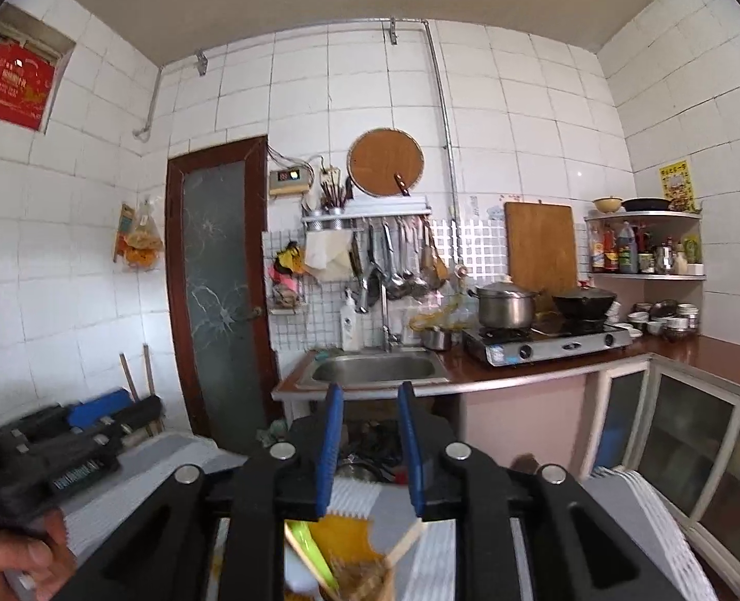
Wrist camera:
In terms of distance from the camera, by what margin does the surface at (364, 120) exceed the surface at (488, 561) (meters)? Answer: 1.41
In terms of distance from the camera, by what margin does the surface at (149, 305) exceed the surface at (416, 380) (meters)? Answer: 0.53
In terms of distance from the camera, by what margin does the surface at (292, 234) exceed the surface at (627, 417) (meters)? Answer: 0.53
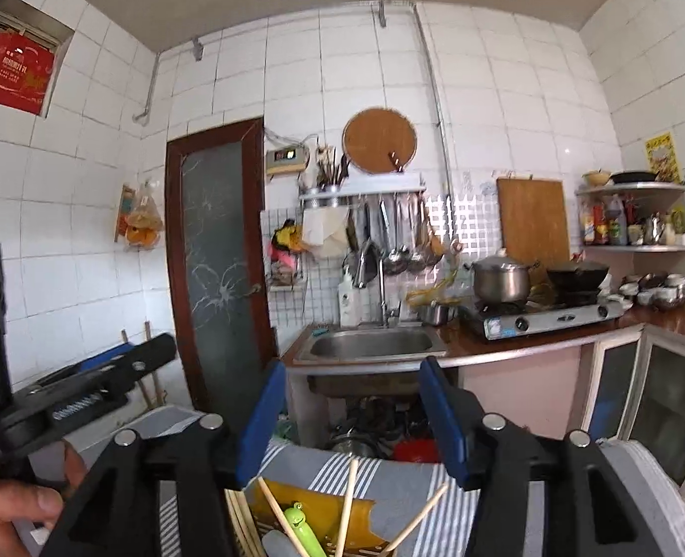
In terms of distance from the camera, by what margin does the surface at (590, 147) exceed the surface at (343, 352) (meters)? Answer: 0.20
In terms of distance from the camera, by what margin does the surface at (535, 115) exceed the surface at (541, 512) (meters)? Answer: 1.08
